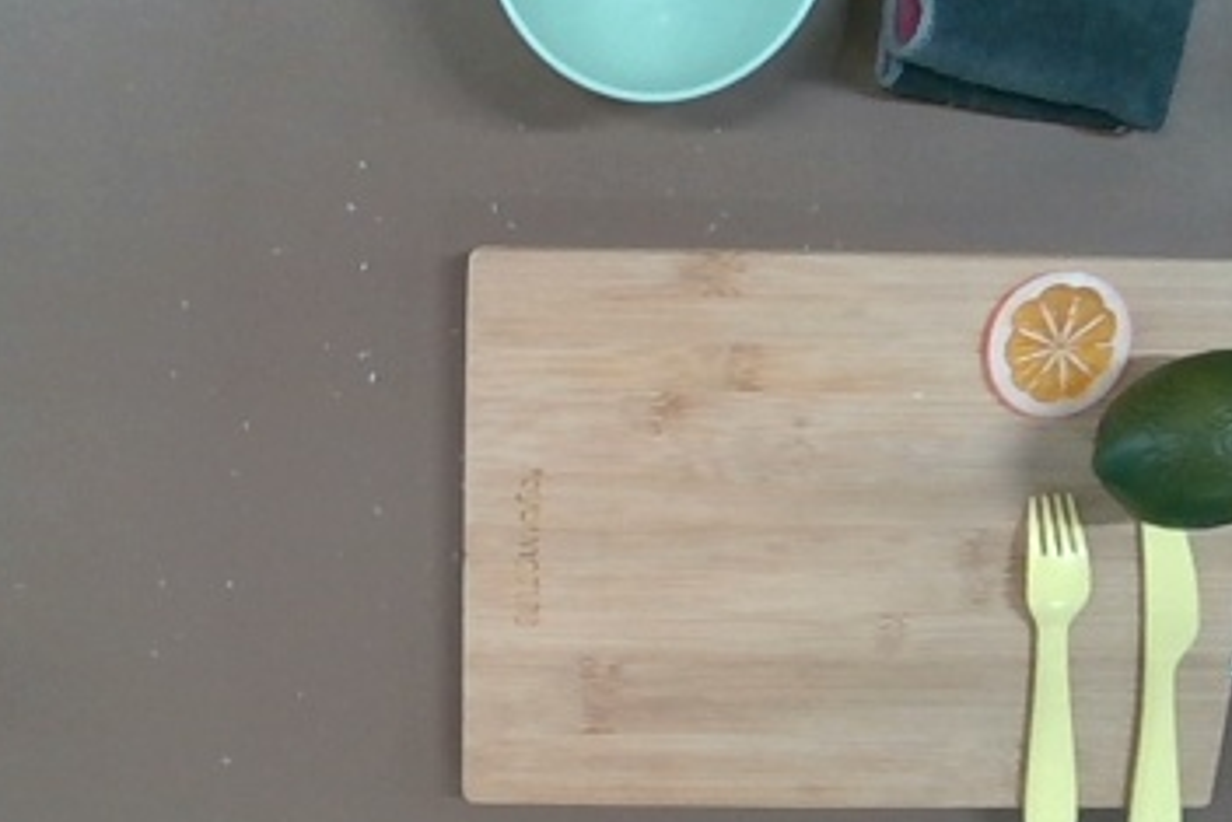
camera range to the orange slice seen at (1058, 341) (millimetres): 529
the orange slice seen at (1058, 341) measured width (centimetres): 5.6
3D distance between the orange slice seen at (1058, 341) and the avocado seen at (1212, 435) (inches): 2.7
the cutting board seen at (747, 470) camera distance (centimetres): 54.8
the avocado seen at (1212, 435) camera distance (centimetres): 48.5
